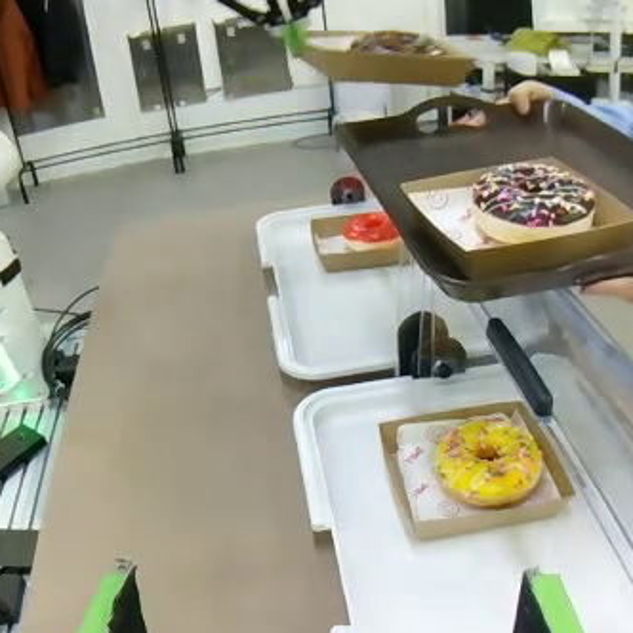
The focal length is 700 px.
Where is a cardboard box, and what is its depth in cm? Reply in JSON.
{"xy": [523, 513], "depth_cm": 54.8}
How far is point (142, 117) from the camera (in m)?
3.843
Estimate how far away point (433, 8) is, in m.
3.694
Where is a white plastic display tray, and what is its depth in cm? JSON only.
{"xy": [332, 319], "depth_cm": 84.0}
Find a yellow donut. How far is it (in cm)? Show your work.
Location: (490, 462)
Opposite edges: (435, 462), (542, 462)
Size in the image = 542 - 435 = 107 px
Actual size ~ 9.4 cm
Distance from the camera = focal length * actual size / size in the image = 700 * 9.4 / 107 = 61.5 cm
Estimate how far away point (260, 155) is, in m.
3.880
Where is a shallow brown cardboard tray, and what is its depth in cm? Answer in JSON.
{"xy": [346, 65], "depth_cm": 56.5}
